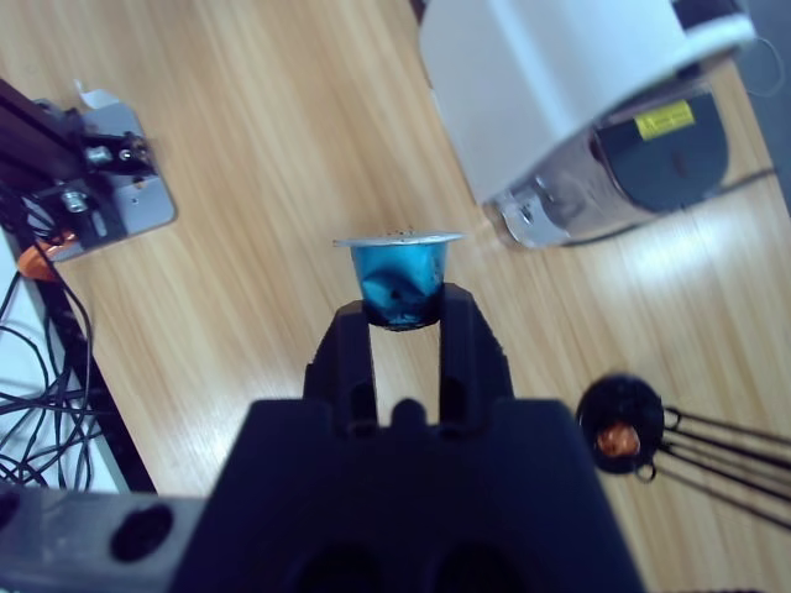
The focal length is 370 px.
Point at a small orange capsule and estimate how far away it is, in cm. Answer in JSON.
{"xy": [617, 437], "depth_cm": 36.7}
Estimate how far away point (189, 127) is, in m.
0.33
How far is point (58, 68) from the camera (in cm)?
30.5
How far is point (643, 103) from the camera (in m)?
0.23
